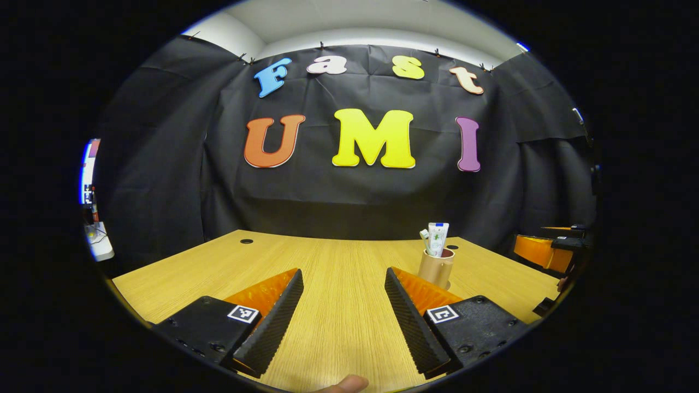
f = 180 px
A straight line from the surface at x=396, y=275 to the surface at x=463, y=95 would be 937 mm long.
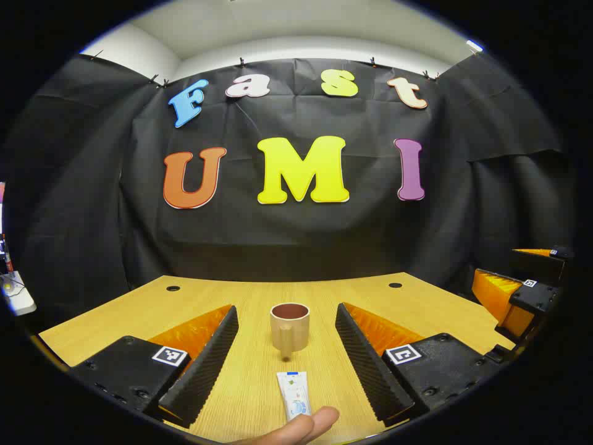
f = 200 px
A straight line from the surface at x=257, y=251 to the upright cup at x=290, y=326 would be 451 mm long.
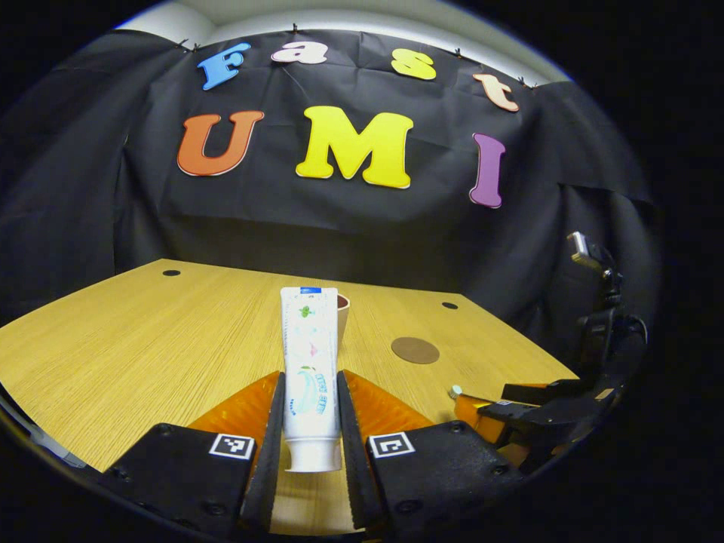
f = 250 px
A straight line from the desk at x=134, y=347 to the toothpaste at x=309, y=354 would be 309 mm long.
